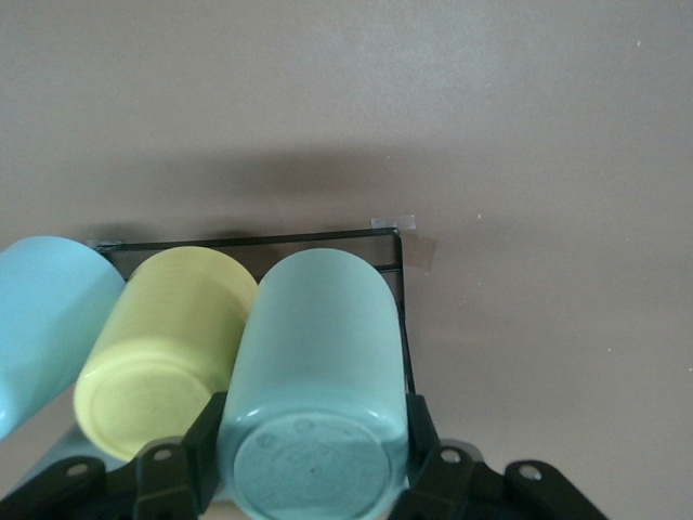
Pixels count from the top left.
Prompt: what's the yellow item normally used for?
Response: holding drinks

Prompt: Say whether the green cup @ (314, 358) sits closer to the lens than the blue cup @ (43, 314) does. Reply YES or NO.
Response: YES.

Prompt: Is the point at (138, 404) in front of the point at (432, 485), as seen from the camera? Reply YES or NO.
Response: NO.

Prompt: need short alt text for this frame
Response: Pastel cups lying by a black wire rack

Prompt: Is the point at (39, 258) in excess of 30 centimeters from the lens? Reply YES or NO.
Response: NO.

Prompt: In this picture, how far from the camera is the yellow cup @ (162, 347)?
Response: 15.1 centimeters.

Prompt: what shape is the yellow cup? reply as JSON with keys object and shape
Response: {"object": "yellow cup", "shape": "cylinder"}

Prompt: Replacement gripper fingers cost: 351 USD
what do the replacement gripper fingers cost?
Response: 351 USD

